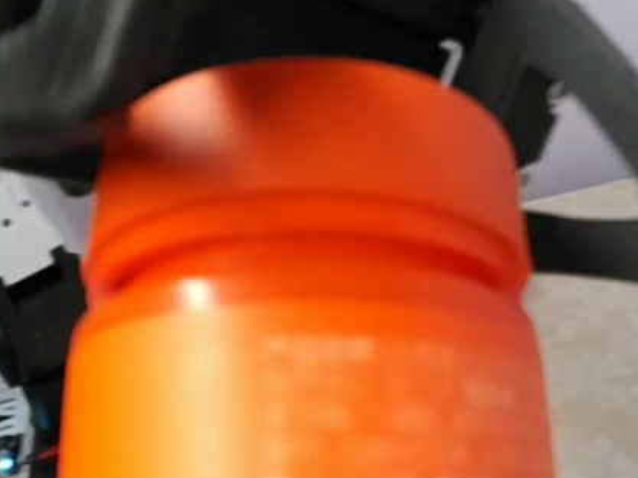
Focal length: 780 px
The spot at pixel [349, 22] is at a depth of 6 inches.
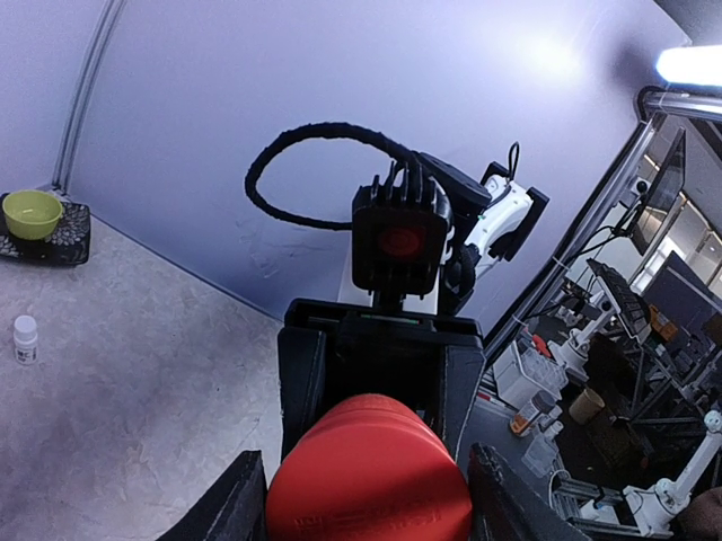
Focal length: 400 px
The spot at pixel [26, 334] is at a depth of 14 inches.
